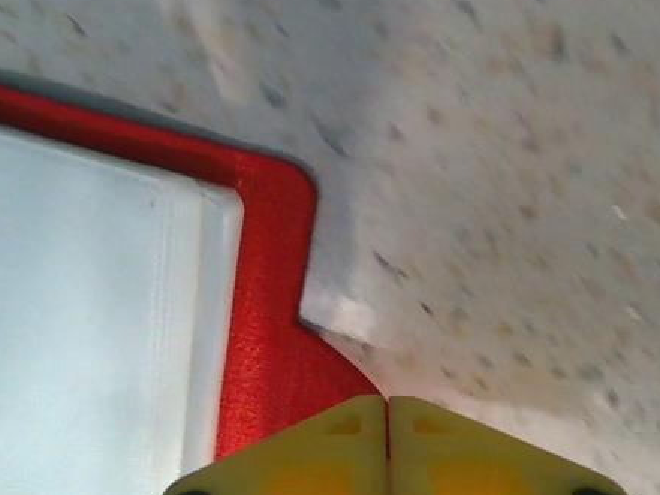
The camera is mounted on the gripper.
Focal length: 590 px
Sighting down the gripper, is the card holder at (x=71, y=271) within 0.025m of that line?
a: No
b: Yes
a
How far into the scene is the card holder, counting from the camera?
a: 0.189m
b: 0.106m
b
